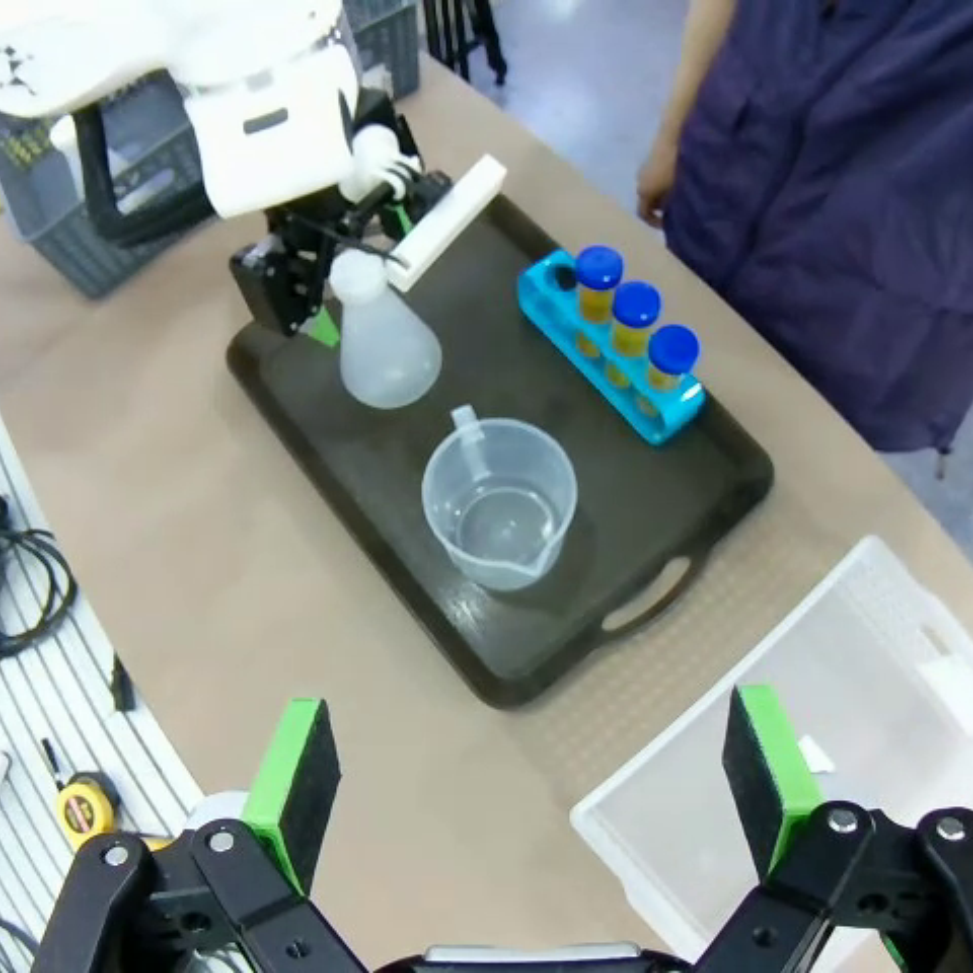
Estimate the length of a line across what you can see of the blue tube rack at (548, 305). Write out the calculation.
True size ~ 17.2 cm
Edges: (529, 269), (684, 424)
Size in pixels = sqrt((684 - 529)**2 + (424 - 269)**2) = 219 px
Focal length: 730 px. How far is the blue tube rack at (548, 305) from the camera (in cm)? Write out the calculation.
Depth = focal length * true size / size in pixels = 730 * 17.2 / 219 = 57.3 cm
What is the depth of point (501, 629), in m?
0.537
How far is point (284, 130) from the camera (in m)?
0.277
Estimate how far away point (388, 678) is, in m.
0.531
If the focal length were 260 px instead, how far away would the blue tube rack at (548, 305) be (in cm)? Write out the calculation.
Depth = focal length * true size / size in pixels = 260 * 17.2 / 219 = 20.4 cm
